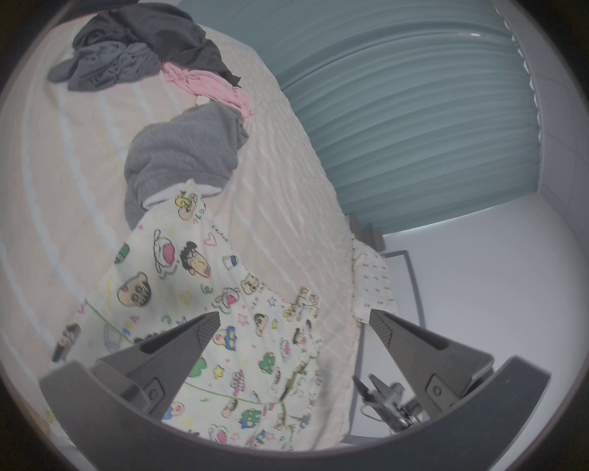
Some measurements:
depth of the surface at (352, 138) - 112.0 centimetres
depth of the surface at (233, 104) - 32.2 centimetres
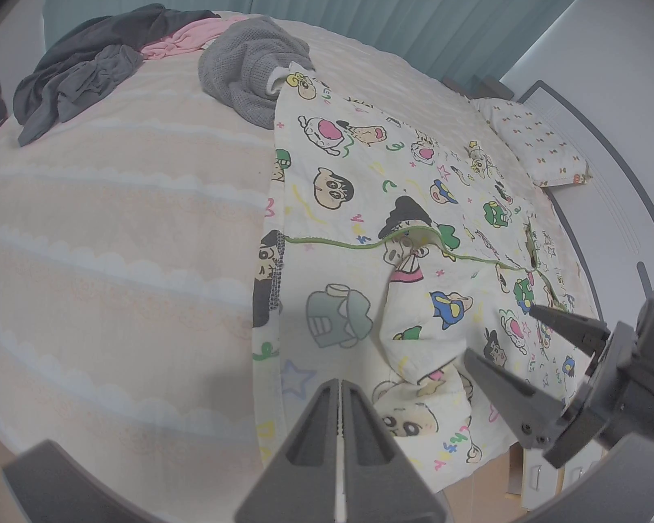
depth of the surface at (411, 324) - 13.4 centimetres
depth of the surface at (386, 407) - 10.0 centimetres
